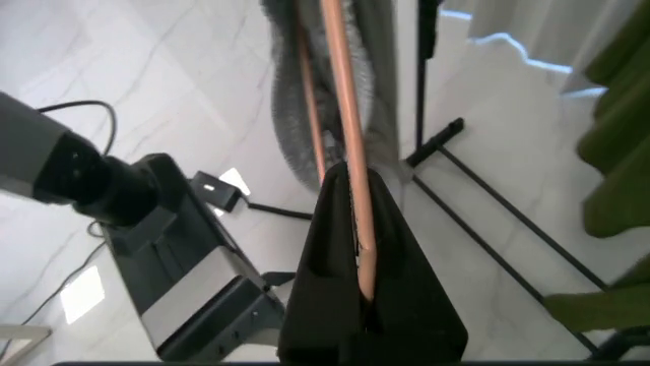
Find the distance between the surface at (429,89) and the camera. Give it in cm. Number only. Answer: 126.3
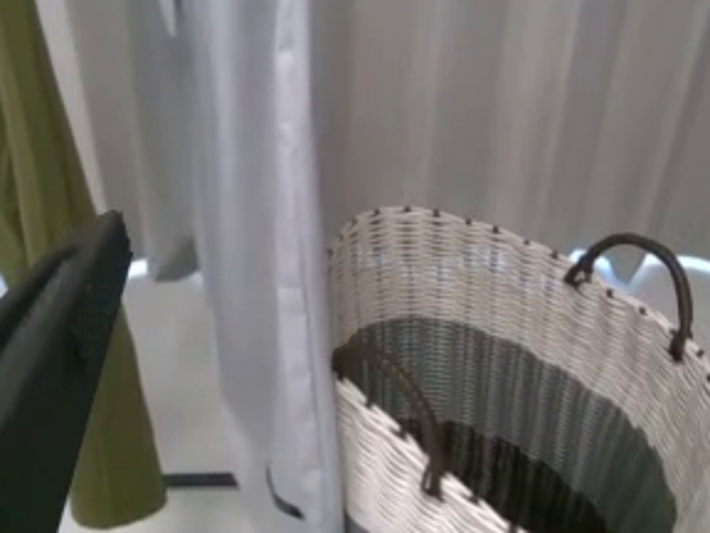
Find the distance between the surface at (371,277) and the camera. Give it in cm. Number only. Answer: 95.1
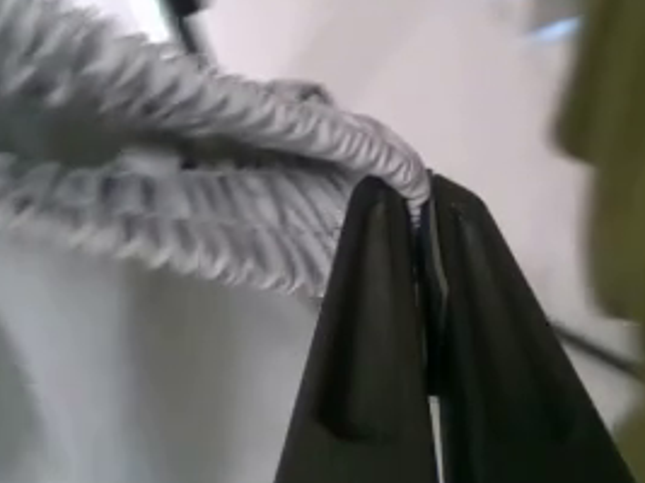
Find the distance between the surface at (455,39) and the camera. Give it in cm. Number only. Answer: 127.9
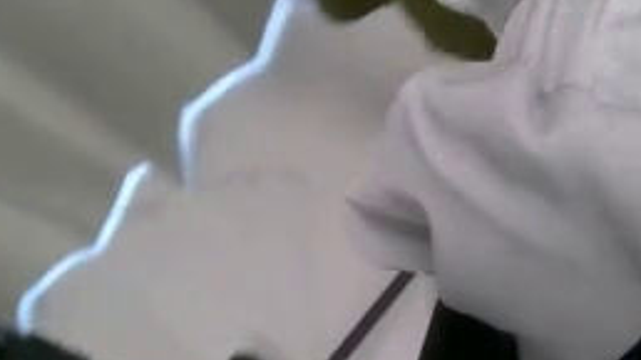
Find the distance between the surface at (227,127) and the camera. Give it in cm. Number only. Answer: 142.3
